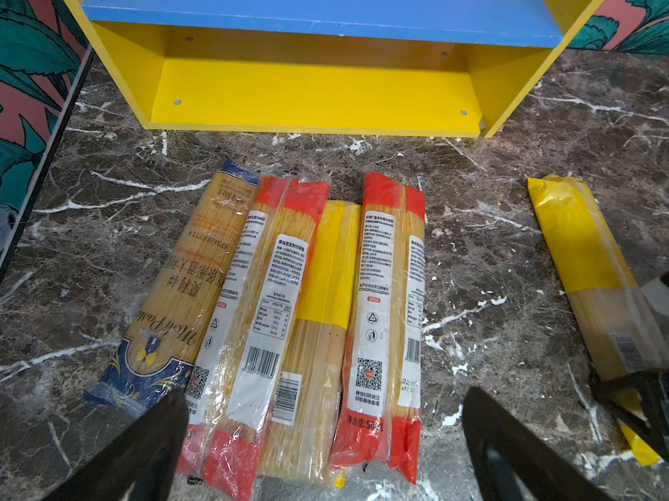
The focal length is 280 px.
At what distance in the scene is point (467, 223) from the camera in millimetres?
378

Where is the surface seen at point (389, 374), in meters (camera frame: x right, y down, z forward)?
(0.048, 0.105, 0.259)

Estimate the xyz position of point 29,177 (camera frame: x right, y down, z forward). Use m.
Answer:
(-0.423, -0.095, 0.369)

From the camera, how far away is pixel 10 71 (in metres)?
0.339

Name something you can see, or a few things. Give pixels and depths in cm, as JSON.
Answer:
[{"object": "blue-ended packet", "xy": [186, 282], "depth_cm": 27.4}]

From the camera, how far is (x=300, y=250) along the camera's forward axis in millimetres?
285

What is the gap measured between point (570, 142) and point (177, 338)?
1.997ft

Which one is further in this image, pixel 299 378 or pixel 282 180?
pixel 282 180

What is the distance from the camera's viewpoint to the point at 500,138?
1.458 ft

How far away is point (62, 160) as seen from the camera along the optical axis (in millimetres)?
340

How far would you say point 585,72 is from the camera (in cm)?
53.3

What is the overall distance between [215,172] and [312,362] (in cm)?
23.3

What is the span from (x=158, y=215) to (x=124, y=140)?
124 mm

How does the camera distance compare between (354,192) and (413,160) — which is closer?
(354,192)

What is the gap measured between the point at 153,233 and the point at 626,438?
547 millimetres

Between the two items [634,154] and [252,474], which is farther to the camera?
[634,154]

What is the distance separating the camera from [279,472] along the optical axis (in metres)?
0.234

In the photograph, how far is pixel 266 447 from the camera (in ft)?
0.786
